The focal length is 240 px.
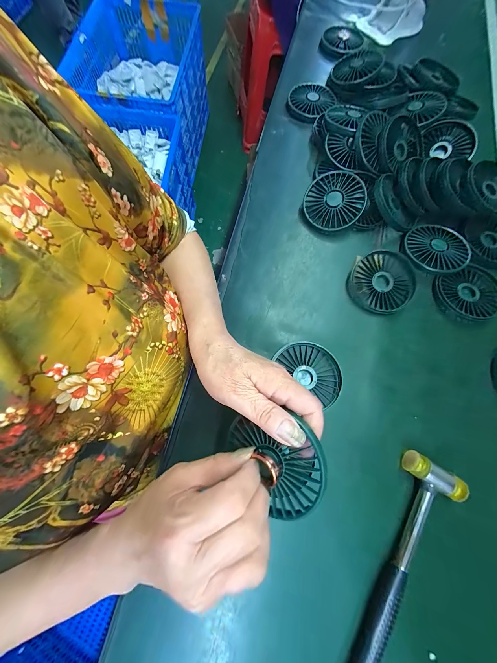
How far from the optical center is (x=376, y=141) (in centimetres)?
38.0

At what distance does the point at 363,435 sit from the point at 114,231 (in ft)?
1.096

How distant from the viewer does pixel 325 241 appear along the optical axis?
1.190 feet

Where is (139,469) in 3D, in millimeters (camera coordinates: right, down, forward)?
(-116, 147, 252)

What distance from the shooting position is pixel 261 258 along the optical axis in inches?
13.55

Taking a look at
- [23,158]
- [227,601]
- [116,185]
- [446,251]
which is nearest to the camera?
[23,158]

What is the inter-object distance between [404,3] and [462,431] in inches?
33.90

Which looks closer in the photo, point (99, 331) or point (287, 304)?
point (99, 331)

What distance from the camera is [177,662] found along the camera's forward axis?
0.219m

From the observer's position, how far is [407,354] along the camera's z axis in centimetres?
31.2

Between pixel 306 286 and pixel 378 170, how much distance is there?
0.230 metres

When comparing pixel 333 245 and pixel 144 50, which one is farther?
pixel 144 50

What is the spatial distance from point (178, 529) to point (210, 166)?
5.942 feet

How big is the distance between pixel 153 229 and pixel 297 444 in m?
0.237

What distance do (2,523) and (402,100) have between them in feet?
2.368

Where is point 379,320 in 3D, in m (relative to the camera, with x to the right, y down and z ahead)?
(0.178, -0.015, 0.320)

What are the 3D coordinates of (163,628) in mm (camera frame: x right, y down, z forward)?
(-80, 282, 224)

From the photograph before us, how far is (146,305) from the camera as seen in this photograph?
0.656 ft

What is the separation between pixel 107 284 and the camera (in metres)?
0.173

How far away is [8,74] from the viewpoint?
0.119 metres

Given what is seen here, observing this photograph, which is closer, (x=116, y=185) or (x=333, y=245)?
(x=116, y=185)

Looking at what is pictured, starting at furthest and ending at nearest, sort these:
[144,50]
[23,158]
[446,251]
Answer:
[144,50], [446,251], [23,158]

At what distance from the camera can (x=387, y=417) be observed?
28.9 centimetres
